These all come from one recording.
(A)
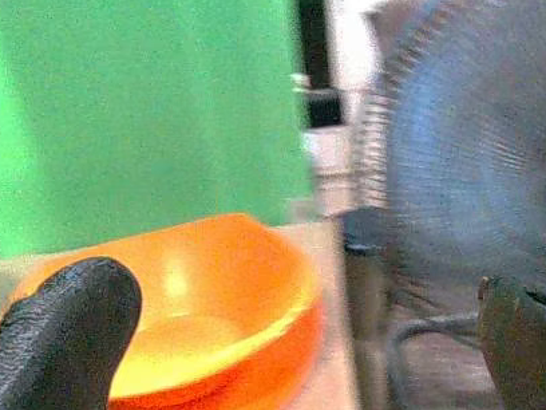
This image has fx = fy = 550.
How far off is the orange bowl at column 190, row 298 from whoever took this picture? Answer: 14.7 inches
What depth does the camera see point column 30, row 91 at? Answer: 18.9 inches
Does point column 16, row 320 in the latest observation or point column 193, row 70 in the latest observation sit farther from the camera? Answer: point column 193, row 70 in the latest observation
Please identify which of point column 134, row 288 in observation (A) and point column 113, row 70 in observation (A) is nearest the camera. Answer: point column 134, row 288 in observation (A)
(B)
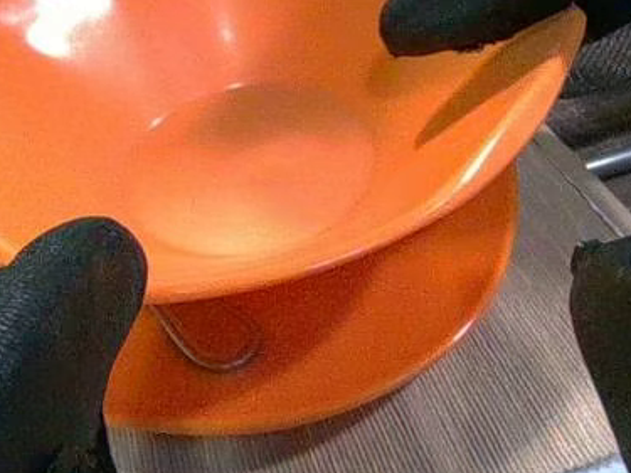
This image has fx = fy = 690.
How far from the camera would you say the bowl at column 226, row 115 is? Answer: 9.9 inches
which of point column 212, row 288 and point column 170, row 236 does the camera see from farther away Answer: point column 170, row 236
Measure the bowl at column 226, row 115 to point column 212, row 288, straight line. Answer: 5.2 inches
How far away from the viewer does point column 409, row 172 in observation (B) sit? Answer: 7.9 inches
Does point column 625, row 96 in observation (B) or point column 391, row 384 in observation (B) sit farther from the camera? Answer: point column 625, row 96 in observation (B)
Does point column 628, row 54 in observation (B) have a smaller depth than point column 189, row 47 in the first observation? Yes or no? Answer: no
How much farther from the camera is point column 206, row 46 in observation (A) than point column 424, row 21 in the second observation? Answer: 10.6 inches
